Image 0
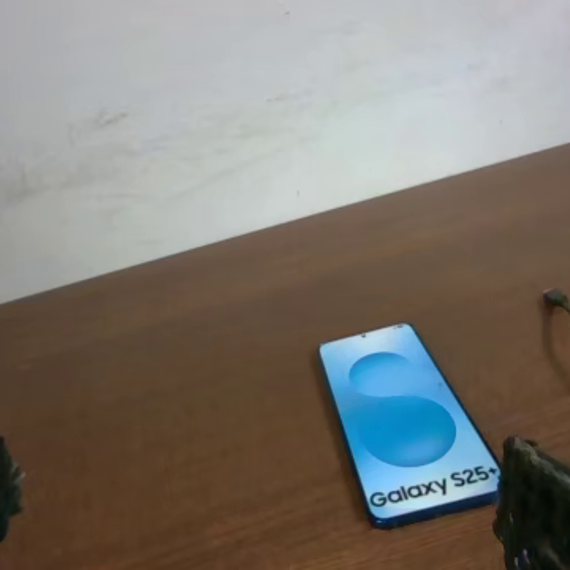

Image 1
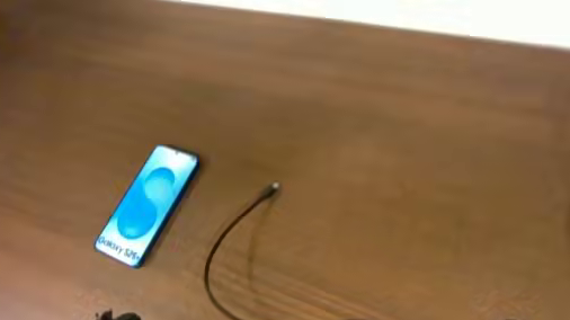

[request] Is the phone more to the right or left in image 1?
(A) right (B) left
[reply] (B)
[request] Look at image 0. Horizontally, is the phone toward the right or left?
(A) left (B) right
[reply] (B)
